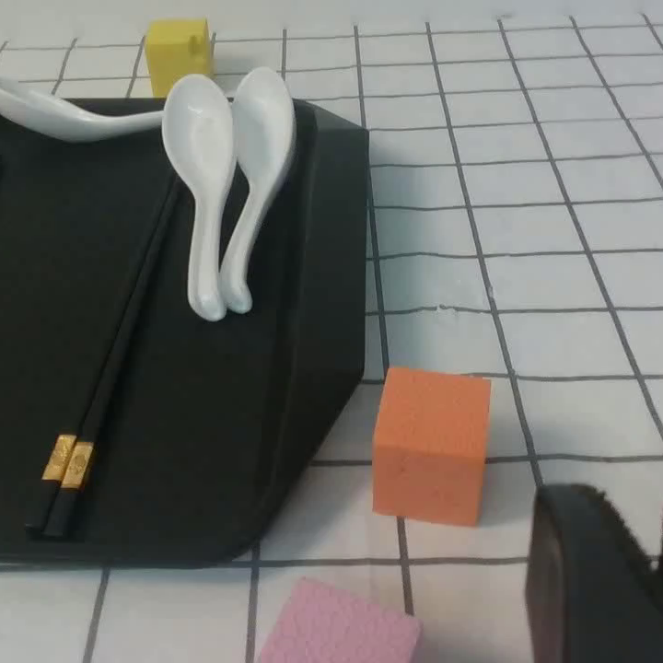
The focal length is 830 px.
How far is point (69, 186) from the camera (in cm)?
43.3
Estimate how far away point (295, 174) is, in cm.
42.6
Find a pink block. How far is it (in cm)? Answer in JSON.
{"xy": [340, 626], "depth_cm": 22.6}
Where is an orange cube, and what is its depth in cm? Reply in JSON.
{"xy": [430, 441], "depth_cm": 26.4}
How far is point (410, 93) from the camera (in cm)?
50.9
